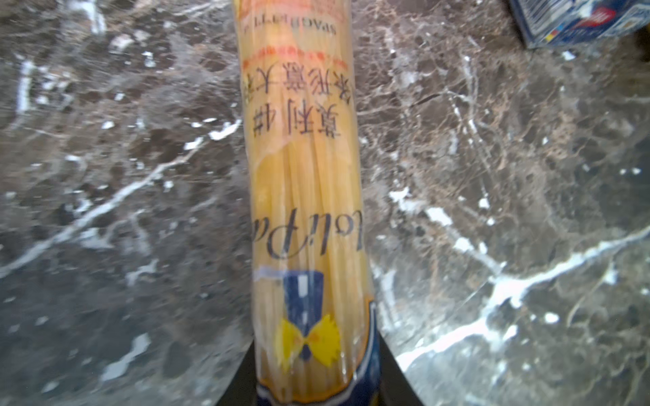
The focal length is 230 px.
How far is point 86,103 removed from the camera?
0.512 ft

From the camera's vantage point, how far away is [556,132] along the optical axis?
0.471ft

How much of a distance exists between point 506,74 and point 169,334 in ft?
0.846

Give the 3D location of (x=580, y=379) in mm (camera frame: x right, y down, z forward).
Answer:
(137, 90, 120)

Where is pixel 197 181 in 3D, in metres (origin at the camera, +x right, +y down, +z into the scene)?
(-0.077, -0.009, 0.144)

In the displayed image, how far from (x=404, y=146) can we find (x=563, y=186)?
97 mm

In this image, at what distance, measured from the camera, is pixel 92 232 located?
14.1 centimetres

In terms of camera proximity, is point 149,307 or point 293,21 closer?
point 293,21

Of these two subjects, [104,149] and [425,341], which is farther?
[104,149]

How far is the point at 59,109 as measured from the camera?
0.156 meters

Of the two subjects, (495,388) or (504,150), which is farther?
(504,150)

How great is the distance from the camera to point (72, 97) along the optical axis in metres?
0.157

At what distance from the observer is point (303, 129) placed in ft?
0.261

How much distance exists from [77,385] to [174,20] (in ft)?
0.732

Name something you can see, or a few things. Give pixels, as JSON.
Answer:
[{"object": "spaghetti bag", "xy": [305, 210]}]

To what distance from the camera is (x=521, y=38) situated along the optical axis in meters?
0.156

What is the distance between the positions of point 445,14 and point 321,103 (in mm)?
147

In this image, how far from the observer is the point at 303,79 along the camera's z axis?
0.084 meters
